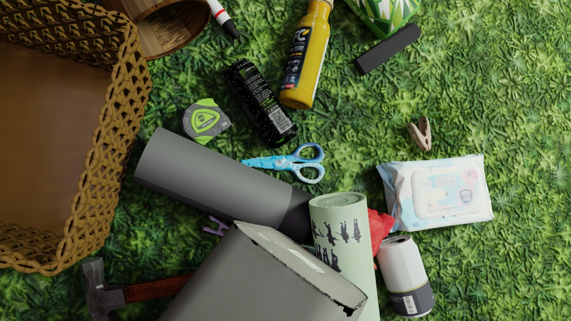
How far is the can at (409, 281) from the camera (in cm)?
63.6
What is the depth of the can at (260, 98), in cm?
60.9
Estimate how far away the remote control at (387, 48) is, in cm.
68.9
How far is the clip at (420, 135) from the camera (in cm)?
68.5
